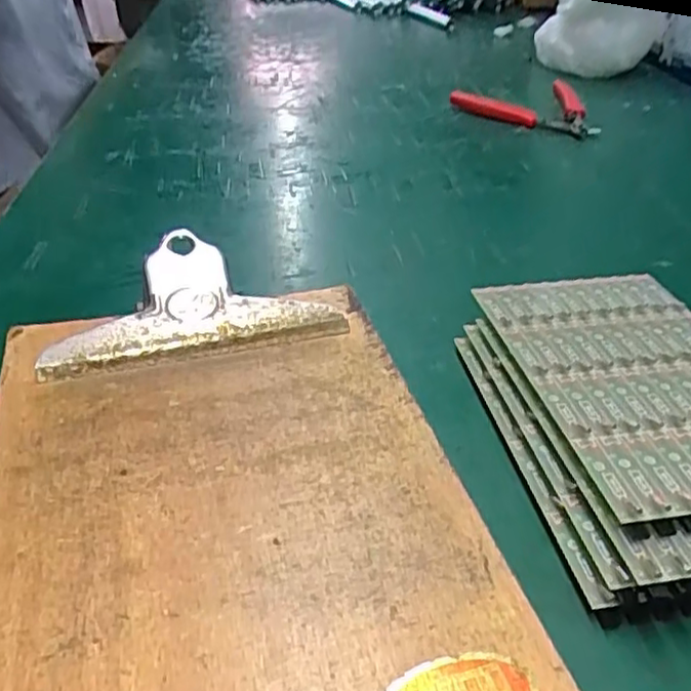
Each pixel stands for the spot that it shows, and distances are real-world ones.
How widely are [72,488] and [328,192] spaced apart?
267 millimetres

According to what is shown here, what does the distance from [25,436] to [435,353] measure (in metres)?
0.158

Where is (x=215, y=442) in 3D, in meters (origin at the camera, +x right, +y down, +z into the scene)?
(-0.044, 0.033, 0.232)

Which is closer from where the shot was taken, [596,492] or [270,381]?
[596,492]

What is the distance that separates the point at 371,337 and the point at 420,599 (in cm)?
12.3

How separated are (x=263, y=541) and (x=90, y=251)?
0.676ft

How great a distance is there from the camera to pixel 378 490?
21.6cm

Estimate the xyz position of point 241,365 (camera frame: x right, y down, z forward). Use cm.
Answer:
(-4.0, 0.8, 26.6)

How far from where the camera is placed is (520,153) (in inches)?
19.51

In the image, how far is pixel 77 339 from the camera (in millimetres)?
263

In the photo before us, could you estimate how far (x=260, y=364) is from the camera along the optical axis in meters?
0.267

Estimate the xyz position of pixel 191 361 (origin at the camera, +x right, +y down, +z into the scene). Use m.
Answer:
(-0.060, 0.006, 0.268)

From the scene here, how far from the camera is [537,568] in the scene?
0.204 metres

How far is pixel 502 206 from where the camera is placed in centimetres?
41.3

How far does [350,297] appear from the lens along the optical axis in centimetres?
30.7

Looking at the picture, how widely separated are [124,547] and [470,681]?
0.330 ft

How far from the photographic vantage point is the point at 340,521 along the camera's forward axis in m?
0.206

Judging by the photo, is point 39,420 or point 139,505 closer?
point 139,505

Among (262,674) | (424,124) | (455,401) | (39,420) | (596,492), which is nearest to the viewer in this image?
(262,674)

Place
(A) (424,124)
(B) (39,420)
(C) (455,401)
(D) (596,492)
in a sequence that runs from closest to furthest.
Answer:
(D) (596,492) < (B) (39,420) < (C) (455,401) < (A) (424,124)

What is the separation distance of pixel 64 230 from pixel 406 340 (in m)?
0.196

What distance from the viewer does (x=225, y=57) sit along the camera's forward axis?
675 mm

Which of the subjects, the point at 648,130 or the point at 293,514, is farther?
the point at 648,130
